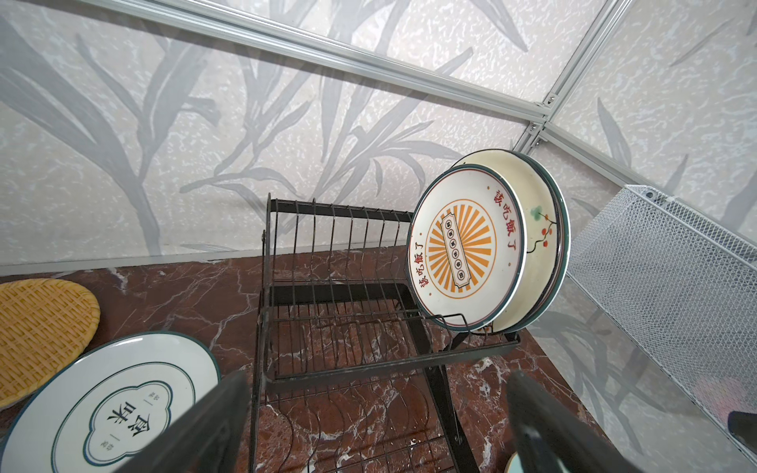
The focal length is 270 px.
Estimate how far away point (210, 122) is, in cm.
41.4
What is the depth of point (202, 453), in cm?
7.3
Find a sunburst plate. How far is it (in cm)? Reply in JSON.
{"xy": [462, 253], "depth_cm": 31.7}
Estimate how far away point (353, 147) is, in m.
0.538
